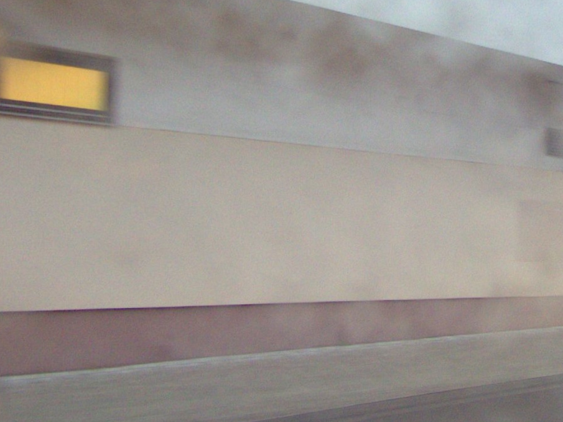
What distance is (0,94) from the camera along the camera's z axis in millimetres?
6625

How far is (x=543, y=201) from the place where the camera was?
29.2ft

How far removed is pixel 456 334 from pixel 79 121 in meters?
5.17

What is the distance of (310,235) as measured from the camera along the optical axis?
24.8 ft

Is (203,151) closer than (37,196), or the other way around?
(37,196)

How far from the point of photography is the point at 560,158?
907cm

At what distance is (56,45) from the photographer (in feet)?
22.1

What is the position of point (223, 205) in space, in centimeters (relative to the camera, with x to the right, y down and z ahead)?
(-62, -6, 723)

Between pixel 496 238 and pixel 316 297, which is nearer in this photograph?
pixel 316 297

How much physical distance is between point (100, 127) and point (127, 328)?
201cm

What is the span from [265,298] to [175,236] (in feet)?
3.99

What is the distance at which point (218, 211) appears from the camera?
23.7 feet

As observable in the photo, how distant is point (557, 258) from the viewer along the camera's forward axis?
896 centimetres

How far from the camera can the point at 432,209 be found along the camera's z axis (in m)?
8.20

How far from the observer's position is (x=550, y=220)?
8.95 metres

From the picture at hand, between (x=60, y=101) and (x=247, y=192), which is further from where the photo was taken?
(x=247, y=192)

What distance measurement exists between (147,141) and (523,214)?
538cm

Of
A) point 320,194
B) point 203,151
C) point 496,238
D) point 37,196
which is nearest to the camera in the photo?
point 37,196

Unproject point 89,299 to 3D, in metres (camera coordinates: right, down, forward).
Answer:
(-1.89, 0.86, 6.71)

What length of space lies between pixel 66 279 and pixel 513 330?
576 centimetres

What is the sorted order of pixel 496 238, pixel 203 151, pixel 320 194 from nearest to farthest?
pixel 203 151, pixel 320 194, pixel 496 238

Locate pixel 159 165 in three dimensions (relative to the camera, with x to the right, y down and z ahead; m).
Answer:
(-1.26, -0.46, 6.98)

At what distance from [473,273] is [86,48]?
548cm
